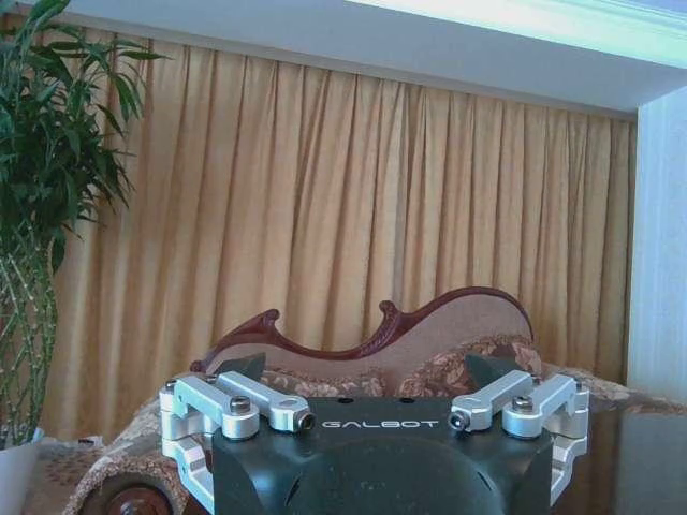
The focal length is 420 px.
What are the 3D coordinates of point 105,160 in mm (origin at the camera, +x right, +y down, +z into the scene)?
(-1004, -430, 1770)

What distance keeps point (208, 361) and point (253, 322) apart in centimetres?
25.5

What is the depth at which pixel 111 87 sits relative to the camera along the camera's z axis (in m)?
2.345

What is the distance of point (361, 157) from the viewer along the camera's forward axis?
263.6 centimetres

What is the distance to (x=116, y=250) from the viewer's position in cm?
232.8

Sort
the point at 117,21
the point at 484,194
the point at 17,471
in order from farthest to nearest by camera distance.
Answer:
1. the point at 484,194
2. the point at 117,21
3. the point at 17,471

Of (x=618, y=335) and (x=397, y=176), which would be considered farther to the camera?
(x=618, y=335)

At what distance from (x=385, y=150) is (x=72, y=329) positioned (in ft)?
6.761

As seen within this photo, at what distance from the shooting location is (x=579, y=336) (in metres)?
2.905

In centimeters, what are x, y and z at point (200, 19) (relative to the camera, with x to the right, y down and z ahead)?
(-71.7, -120.7, 208.7)

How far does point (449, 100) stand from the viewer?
2779mm

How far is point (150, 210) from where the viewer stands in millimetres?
2377

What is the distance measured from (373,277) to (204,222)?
3.433 ft

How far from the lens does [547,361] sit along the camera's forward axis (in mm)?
2706

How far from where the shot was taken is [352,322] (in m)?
2.563

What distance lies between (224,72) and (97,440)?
7.247 ft

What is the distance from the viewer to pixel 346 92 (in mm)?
2629

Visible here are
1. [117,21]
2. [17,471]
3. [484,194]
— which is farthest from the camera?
[484,194]

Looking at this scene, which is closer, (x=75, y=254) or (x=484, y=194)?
(x=75, y=254)

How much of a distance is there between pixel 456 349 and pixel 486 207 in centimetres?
123.9

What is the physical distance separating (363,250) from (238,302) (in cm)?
80.1

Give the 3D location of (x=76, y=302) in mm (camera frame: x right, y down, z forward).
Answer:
(-1441, 212, 2263)
